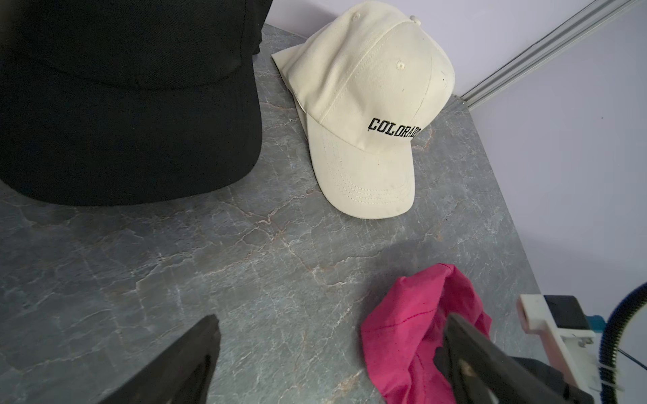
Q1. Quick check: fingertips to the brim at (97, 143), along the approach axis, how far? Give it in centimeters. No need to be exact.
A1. 8 cm

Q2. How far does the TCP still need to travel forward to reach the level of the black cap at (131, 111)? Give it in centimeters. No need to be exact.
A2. 11 cm

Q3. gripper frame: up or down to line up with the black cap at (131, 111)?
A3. up

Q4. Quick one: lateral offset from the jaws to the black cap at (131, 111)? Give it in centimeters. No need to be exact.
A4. 14 cm to the left

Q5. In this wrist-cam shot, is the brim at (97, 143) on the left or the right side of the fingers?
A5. left

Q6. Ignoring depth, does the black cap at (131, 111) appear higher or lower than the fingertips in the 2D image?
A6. higher

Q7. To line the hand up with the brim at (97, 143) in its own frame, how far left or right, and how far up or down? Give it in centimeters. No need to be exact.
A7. 15 cm to the left; 5 cm up

